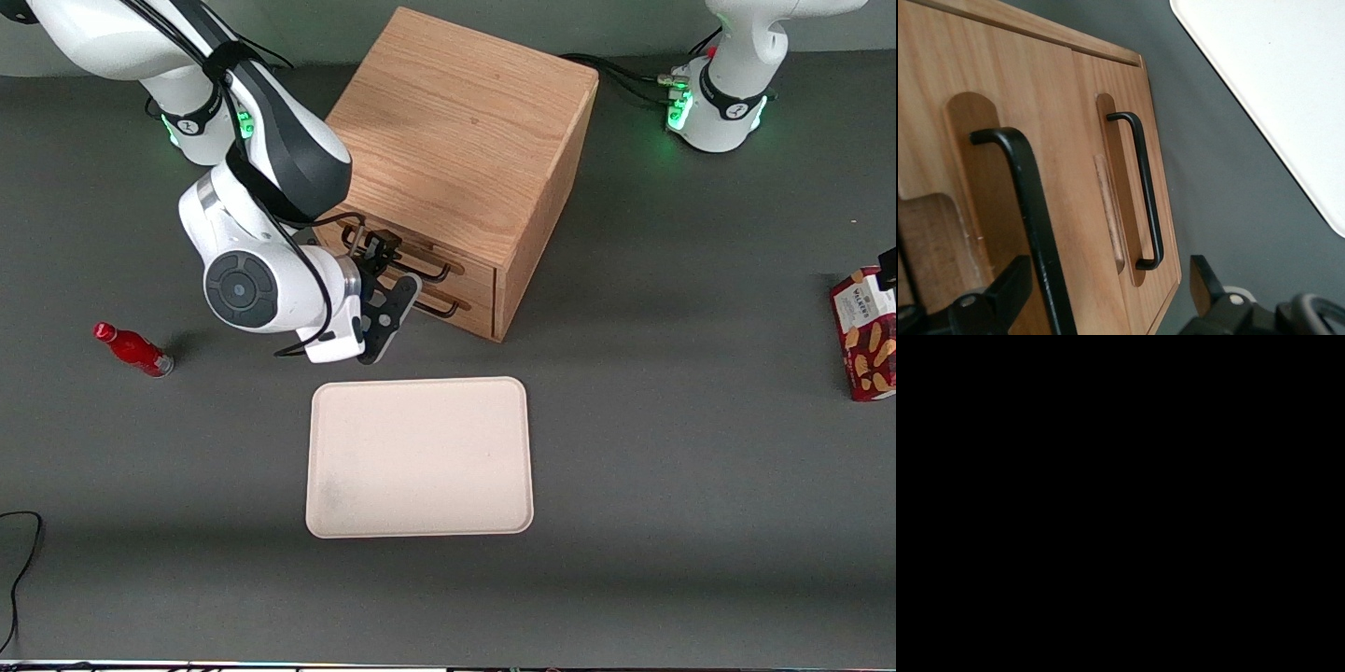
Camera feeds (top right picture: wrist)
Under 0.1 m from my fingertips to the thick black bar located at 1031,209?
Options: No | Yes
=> Yes
